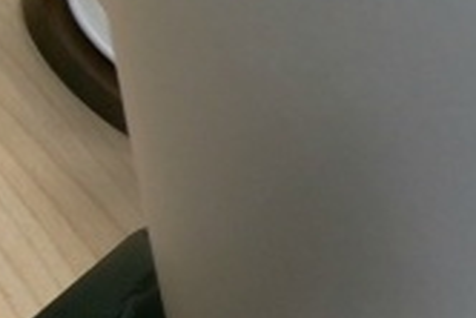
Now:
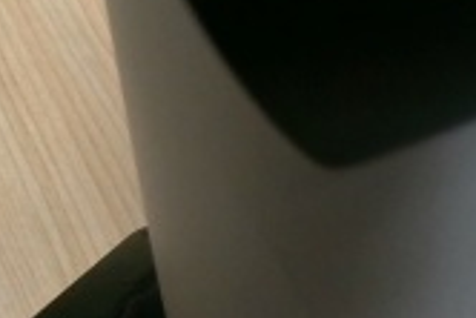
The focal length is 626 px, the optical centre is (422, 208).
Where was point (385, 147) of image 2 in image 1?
moved
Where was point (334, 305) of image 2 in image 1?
moved
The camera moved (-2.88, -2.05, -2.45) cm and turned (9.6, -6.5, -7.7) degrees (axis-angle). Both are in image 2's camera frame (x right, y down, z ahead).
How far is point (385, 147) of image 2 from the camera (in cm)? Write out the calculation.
Same point in image 1: it moved, so can't triangulate
Depth by eye: about 4.7 cm
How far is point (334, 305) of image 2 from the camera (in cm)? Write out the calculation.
Same point in image 1: it moved, so can't triangulate
Depth by eye: about 5.2 cm
